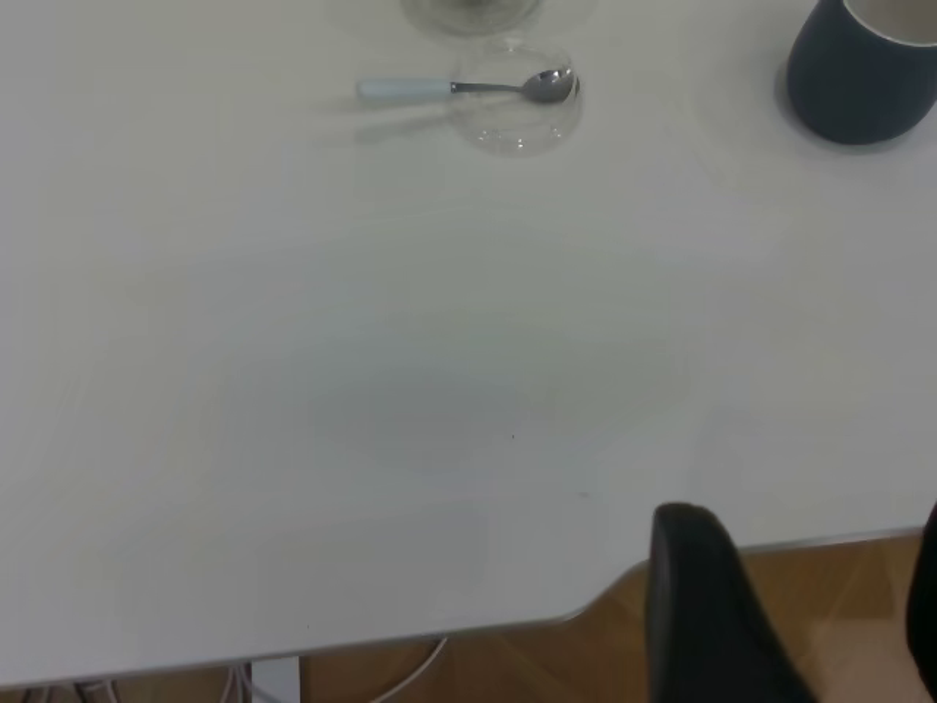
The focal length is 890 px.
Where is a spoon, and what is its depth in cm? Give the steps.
Pixel: (551, 87)
Edge pixels: (359, 97), (574, 84)
Apparent size = √((574 - 359)² + (97 - 84)²) = 215 px
Physical size ≈ 14.0 cm
Distance = focal length · physical size / apparent size = 890 · 14.0 / 215 = 58.0 cm
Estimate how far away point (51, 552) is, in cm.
46.1
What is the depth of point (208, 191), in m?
0.551
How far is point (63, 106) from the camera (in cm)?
57.4
